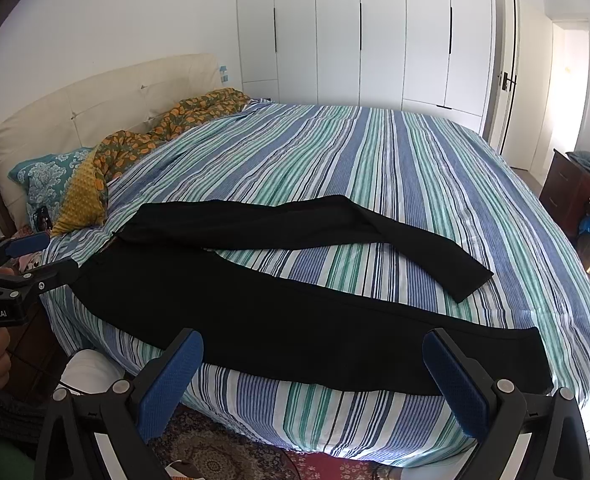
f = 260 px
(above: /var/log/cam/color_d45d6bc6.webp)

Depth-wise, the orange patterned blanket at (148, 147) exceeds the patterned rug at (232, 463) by 36.9 centimeters.
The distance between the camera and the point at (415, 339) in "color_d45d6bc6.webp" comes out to 29.7 centimeters.
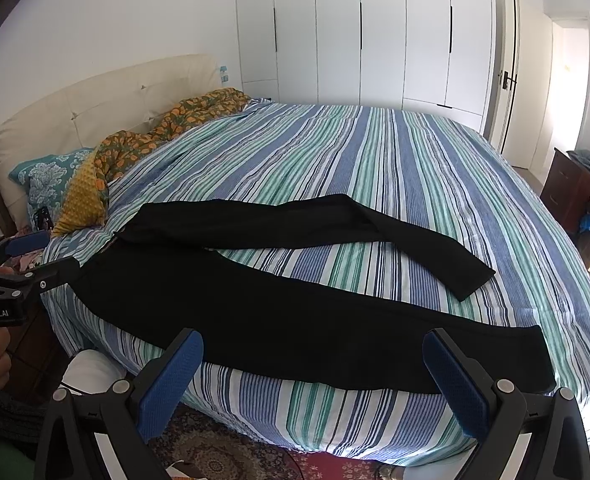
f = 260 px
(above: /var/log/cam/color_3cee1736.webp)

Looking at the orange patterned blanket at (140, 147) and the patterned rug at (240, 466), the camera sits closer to the patterned rug.
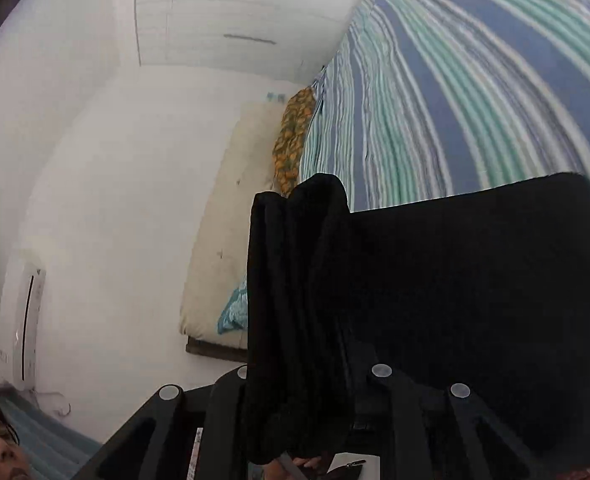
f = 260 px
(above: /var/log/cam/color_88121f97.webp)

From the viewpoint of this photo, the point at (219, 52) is 188.9 centimeters away.
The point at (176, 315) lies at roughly 119.5 centimeters from the camera.
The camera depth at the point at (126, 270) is 120.4 centimeters.
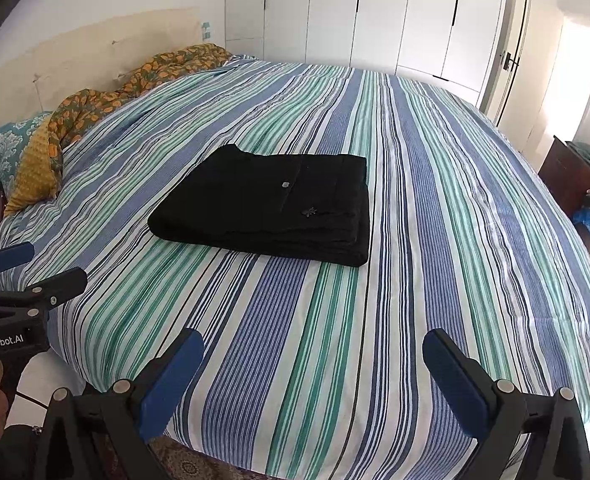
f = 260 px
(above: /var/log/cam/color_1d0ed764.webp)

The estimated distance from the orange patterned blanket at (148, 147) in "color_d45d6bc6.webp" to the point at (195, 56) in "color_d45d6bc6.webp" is 100.2 centimeters.
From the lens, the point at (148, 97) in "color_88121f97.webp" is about 170.3 centimeters away.
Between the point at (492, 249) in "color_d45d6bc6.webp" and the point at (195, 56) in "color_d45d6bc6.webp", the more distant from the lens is the point at (195, 56) in "color_d45d6bc6.webp".
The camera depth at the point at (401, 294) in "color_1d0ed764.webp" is 28.9 centimeters.
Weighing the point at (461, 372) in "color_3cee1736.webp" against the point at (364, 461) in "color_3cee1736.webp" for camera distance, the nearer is the point at (461, 372) in "color_3cee1736.webp".
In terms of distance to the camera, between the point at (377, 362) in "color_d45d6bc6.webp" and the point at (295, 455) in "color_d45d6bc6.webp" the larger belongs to the point at (295, 455) in "color_d45d6bc6.webp".
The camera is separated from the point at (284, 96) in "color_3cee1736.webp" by 221.6 centimeters.
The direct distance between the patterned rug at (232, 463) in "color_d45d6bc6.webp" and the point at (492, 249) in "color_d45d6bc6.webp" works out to 86.5 centimeters.
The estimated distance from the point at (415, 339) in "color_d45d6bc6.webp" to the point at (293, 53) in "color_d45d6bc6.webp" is 245.6 centimeters.
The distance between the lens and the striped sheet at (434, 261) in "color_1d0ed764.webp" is 32.2 centimeters.
